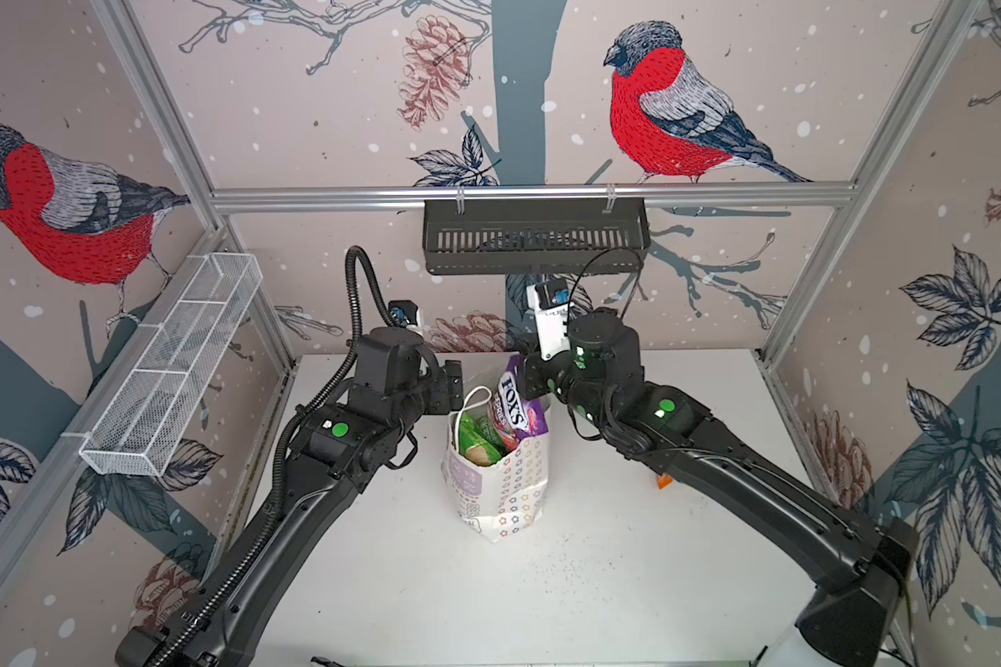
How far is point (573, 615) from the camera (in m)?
0.845
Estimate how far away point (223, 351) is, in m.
0.817
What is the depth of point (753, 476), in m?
0.474
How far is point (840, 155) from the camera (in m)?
0.901
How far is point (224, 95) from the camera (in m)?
0.820
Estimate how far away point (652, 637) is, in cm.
83.2
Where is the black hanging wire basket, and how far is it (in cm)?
(459, 241), 95.0 cm
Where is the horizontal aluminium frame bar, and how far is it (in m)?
(430, 197), 0.952 m
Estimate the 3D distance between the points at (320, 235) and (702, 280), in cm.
82.1
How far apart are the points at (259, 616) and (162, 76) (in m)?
0.838
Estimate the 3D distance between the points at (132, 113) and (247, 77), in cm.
18.3
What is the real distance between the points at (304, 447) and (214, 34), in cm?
70.8
